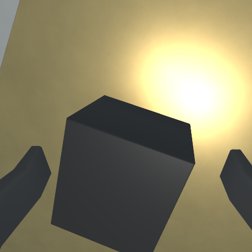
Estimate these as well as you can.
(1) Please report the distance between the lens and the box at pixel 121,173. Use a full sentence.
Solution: From where the picture was taken, the box at pixel 121,173 is about 17.3 cm away.
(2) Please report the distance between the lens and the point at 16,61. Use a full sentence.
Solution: From where the picture was taken, the point at 16,61 is about 26.4 cm away.
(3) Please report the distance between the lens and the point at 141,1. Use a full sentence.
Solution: From where the picture was taken, the point at 141,1 is about 20.5 cm away.
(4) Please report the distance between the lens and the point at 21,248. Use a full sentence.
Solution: From where the picture was taken, the point at 21,248 is about 40.4 cm away.
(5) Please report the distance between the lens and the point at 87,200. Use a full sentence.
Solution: From where the picture was taken, the point at 87,200 is about 19.3 cm away.
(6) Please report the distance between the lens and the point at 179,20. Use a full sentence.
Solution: From where the picture was taken, the point at 179,20 is about 20.2 cm away.
